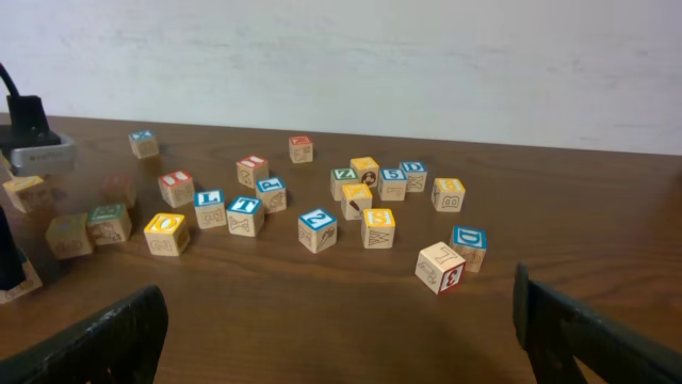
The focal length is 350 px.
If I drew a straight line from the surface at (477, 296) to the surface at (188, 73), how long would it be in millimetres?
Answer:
553 mm
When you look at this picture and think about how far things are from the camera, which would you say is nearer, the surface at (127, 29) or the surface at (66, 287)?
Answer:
The surface at (66, 287), I think.
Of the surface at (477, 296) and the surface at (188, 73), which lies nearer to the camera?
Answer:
The surface at (477, 296) is closest.
